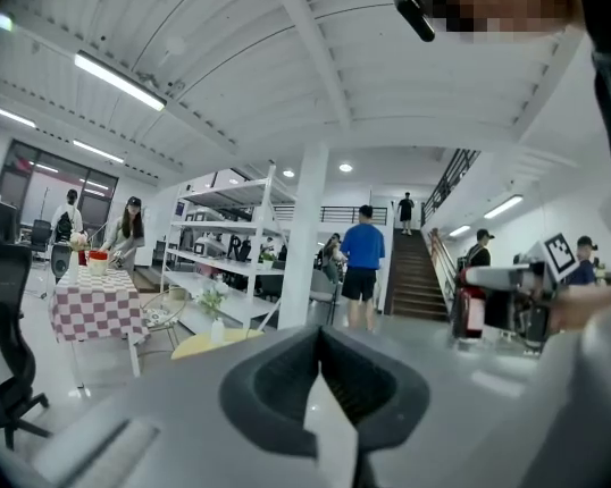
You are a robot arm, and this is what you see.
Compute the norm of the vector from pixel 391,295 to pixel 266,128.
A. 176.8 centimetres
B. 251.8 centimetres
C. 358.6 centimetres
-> C
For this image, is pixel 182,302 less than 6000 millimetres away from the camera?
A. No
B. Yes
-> B
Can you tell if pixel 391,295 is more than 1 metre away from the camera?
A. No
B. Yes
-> B
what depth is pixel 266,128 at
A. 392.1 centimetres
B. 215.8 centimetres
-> B
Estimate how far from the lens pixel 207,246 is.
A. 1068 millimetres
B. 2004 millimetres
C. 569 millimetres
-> B
